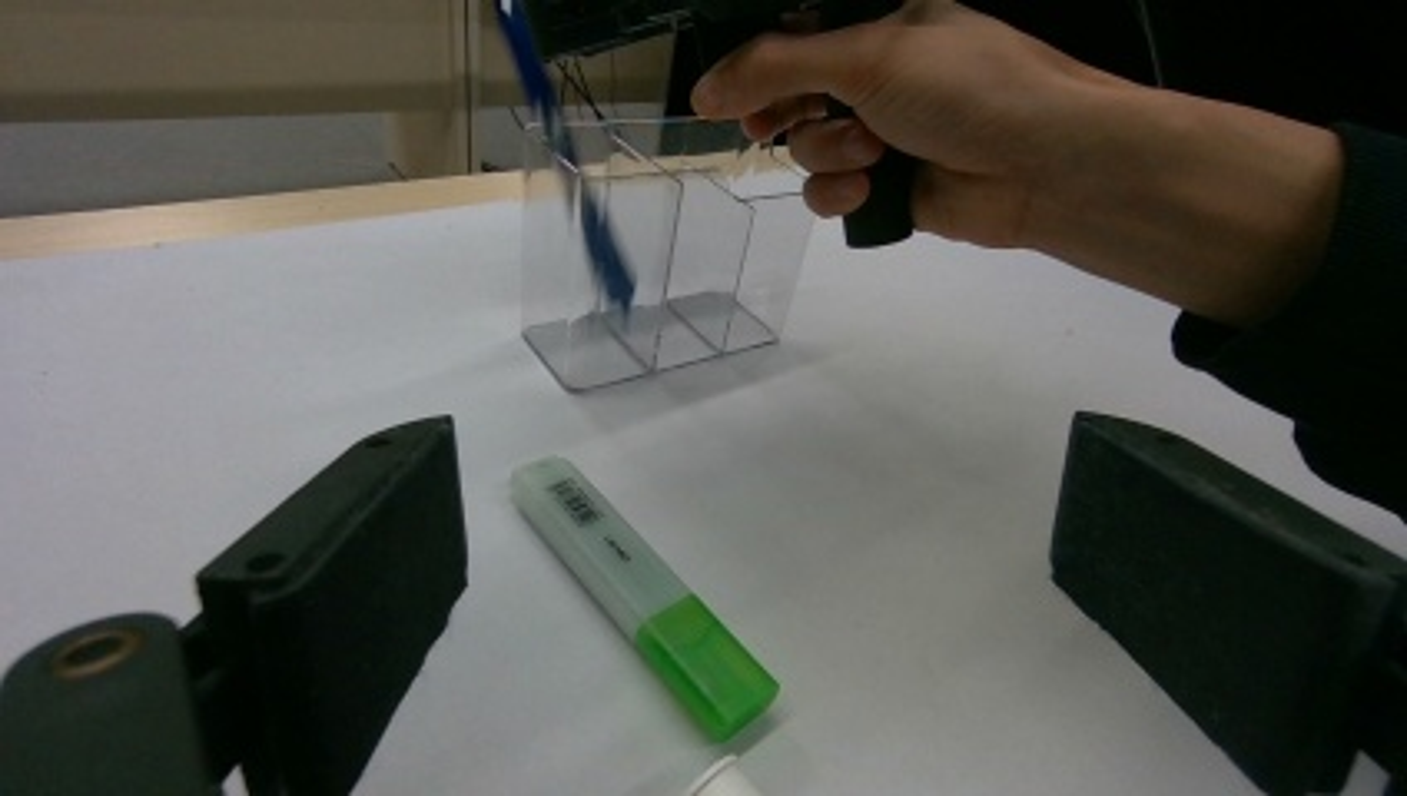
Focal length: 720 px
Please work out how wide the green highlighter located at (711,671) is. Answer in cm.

approximately 2.3cm

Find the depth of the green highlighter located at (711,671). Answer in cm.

approximately 20.8cm

